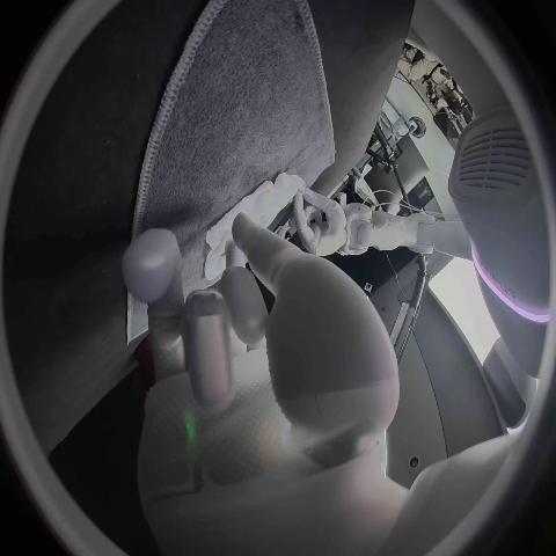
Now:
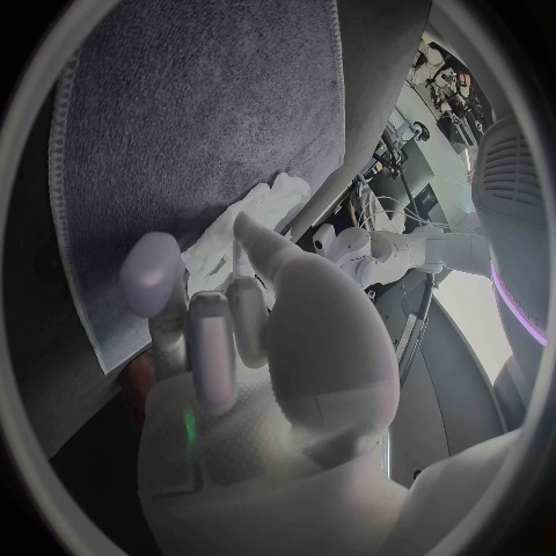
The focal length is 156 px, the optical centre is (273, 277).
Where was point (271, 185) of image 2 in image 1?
[274, 182]
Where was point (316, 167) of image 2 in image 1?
[310, 166]
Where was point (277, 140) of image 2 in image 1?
[279, 150]
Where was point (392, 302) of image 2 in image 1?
[388, 294]
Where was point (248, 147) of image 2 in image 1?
[260, 156]
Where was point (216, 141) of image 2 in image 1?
[241, 153]
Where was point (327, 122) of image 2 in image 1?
[317, 132]
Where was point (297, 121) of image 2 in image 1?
[293, 135]
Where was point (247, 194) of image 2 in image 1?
[256, 188]
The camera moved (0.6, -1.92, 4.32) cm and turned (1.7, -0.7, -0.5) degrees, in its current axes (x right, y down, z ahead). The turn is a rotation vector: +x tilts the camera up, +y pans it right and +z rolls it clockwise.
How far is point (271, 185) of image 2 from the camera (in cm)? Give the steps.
Match in image 1: (274, 182)
Lens distortion: too large to triangulate
Estimated depth ≈ 14.3 cm
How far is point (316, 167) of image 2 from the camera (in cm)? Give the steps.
Match in image 1: (310, 166)
Lens distortion: too large to triangulate
Estimated depth ≈ 18.5 cm
